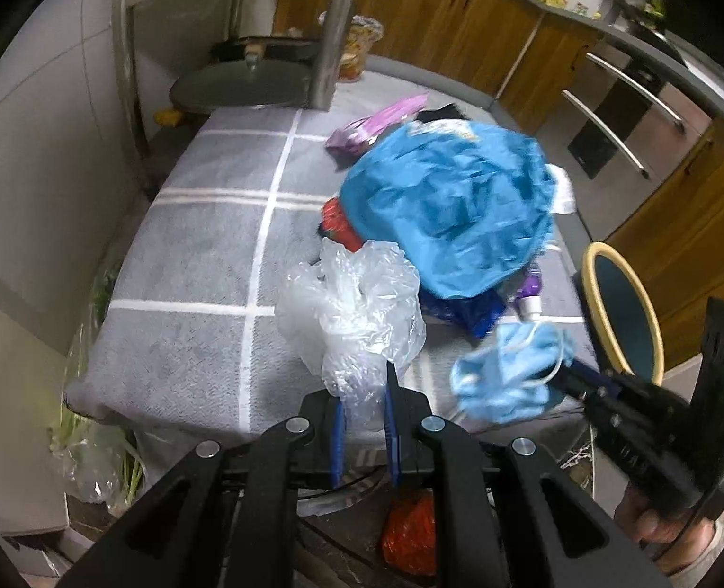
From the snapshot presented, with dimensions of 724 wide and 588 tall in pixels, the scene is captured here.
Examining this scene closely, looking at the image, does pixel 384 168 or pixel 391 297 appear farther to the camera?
pixel 384 168

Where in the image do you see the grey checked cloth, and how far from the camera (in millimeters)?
[201,273], 199 millimeters

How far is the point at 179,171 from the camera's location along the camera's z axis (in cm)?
24.6

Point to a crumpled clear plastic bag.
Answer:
[352, 311]

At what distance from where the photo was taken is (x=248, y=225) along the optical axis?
0.764ft

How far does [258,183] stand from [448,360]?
0.783 ft

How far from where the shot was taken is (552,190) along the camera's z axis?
7.35 inches

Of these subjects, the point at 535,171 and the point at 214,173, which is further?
the point at 214,173

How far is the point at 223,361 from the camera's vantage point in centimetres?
17.3

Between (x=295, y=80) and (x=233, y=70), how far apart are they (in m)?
0.14

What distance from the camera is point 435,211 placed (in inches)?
6.73

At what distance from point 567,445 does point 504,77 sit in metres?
1.62

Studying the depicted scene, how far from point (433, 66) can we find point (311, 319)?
1548 millimetres

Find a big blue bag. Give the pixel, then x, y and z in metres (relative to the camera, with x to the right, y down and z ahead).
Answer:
[451,202], at (0.056, -0.058, 0.170)

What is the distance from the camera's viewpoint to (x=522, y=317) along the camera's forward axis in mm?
258

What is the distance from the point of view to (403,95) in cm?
104.0

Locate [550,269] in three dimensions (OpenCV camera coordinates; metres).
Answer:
(0.242, -0.033, 0.315)

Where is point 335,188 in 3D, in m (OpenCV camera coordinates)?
(-0.027, -0.109, 0.284)

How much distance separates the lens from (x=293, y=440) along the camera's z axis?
0.229ft

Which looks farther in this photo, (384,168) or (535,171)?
(535,171)
